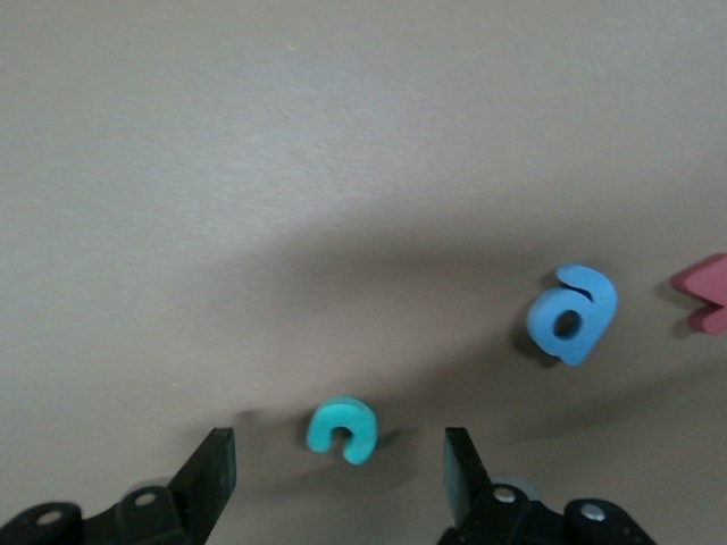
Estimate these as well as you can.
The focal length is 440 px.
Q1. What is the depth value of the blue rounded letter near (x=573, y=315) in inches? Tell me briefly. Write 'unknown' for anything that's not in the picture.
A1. Depth: 6.2 in.

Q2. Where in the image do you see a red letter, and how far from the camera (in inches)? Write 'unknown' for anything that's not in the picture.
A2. (x=703, y=293), 6.0 in

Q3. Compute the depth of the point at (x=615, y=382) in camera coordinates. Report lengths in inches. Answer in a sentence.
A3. I'd estimate 6.5 in.

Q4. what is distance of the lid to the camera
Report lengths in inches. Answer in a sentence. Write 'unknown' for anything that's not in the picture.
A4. unknown

